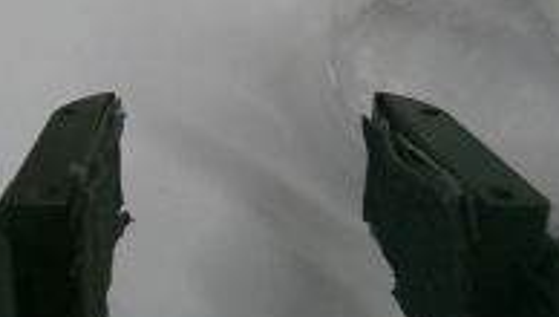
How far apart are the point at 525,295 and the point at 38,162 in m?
0.06

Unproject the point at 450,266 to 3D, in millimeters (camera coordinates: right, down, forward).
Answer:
(20, 12, 78)

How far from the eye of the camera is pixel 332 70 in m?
0.16

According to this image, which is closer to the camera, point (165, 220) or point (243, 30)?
point (165, 220)

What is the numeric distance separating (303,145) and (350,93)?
1.9 centimetres

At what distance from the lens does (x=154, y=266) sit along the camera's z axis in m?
0.13

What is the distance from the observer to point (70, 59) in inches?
6.45

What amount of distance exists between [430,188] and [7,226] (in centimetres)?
5.1

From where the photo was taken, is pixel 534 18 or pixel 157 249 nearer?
pixel 534 18

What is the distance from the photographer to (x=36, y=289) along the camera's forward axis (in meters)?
0.07

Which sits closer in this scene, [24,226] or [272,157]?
[24,226]

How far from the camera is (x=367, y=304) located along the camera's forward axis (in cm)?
12.8

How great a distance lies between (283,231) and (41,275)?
7.1cm

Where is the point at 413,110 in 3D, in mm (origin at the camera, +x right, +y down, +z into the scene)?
(19, -7, 95)

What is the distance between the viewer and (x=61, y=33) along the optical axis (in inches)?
6.67

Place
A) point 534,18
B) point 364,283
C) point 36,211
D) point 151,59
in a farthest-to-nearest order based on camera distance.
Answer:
point 151,59
point 364,283
point 534,18
point 36,211

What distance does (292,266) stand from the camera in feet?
0.43

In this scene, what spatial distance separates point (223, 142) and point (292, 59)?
0.104 ft

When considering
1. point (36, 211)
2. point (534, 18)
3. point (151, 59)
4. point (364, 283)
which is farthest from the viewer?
point (151, 59)

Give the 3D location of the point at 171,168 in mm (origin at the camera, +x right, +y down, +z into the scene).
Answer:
(-25, 2, 145)

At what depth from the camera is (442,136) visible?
0.288 ft

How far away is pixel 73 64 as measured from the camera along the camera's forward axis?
0.533 ft
